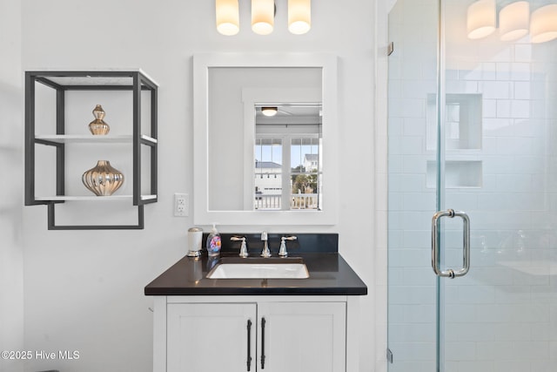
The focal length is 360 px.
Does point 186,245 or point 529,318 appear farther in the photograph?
point 186,245

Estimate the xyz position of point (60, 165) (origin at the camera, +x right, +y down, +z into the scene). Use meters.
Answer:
(-1.13, -0.11, 1.88)

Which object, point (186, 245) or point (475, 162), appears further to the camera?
point (186, 245)

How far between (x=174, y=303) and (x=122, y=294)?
2.54ft

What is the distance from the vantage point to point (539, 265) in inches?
35.7

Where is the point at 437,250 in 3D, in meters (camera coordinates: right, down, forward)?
(0.60, 0.24, 1.37)

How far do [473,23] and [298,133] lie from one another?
3.06 ft

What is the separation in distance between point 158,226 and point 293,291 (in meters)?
0.95

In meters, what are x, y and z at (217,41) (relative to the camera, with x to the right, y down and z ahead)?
(-0.33, -0.77, 1.92)

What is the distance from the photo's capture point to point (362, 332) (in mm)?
1921

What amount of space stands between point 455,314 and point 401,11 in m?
1.35

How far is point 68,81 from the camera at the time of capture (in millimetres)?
1800

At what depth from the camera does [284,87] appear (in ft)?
6.26

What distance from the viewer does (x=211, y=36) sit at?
192 centimetres

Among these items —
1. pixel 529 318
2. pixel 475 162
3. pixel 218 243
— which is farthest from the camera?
pixel 218 243

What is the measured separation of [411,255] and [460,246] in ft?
1.40

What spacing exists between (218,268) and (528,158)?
1269mm

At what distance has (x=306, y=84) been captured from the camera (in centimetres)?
191

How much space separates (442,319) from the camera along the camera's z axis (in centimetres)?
134

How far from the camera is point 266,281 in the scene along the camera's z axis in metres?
1.36

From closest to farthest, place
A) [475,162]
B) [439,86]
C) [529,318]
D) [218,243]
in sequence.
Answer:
1. [529,318]
2. [475,162]
3. [439,86]
4. [218,243]

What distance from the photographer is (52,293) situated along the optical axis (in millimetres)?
1903

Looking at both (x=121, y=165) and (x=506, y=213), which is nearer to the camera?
(x=506, y=213)
